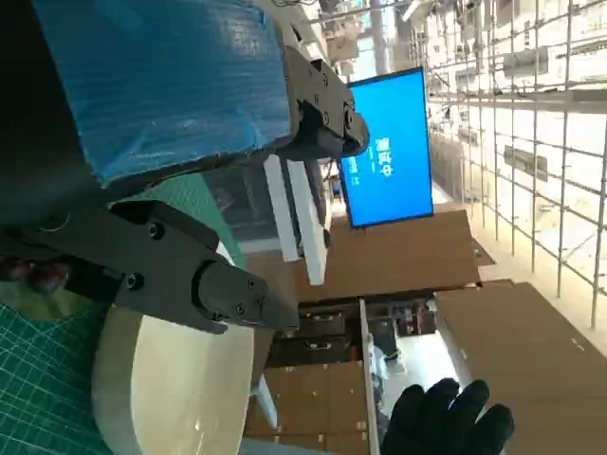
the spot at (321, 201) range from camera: 153.7 centimetres
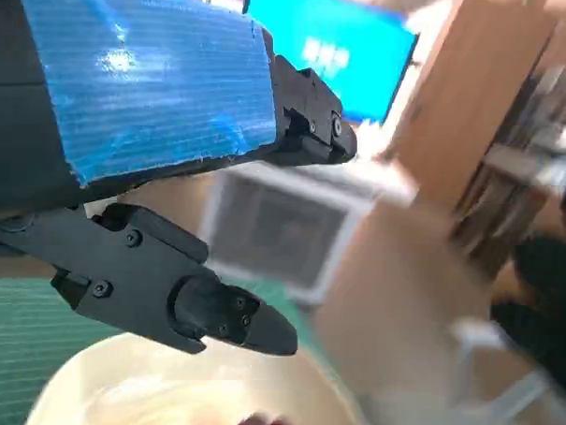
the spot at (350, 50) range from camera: 115.6 centimetres
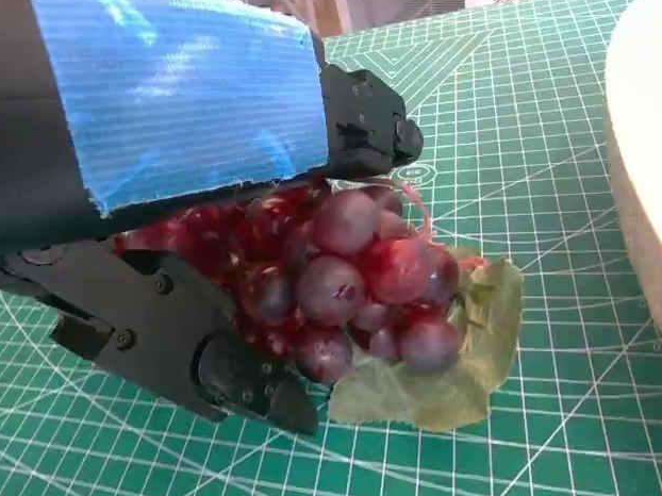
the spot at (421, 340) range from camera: 11.3 centimetres
